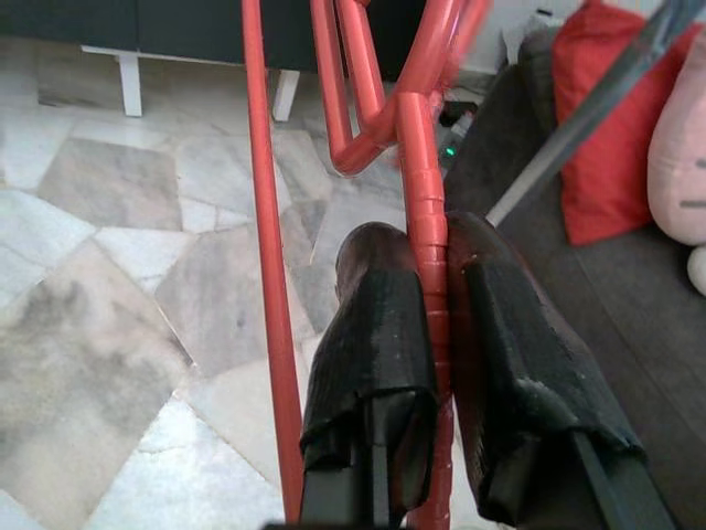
[INFO] farther-by the spot at pixel (36, 311) vs the spot at pixel (623, 83) (meters): 0.335
[INFO] the spot at pixel (448, 232) or the spot at pixel (564, 80) in front: spot at pixel (448, 232)
[INFO] the spot at pixel (163, 186) depth value (meters): 0.987
[INFO] closer to viewer the spot at pixel (447, 371) vs the spot at pixel (173, 454): spot at pixel (447, 371)
